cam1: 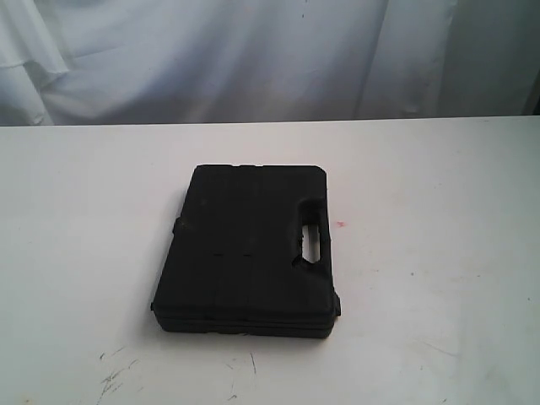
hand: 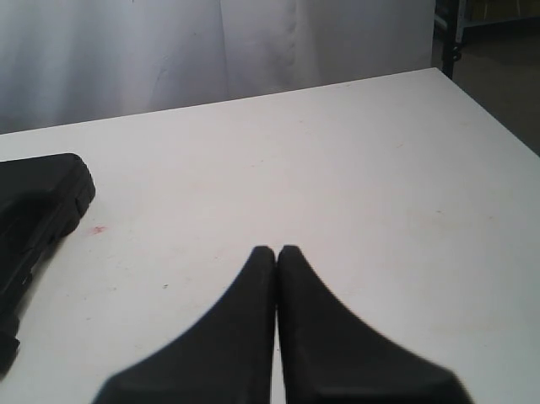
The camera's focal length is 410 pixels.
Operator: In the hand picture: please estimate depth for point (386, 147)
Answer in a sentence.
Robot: The depth is 50.7 cm.
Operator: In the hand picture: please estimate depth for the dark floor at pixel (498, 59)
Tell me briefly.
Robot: 246.0 cm or so.
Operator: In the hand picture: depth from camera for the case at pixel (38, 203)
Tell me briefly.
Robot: 41.5 cm, roughly.
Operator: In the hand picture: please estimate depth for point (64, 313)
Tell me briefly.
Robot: Depth: 35.7 cm.
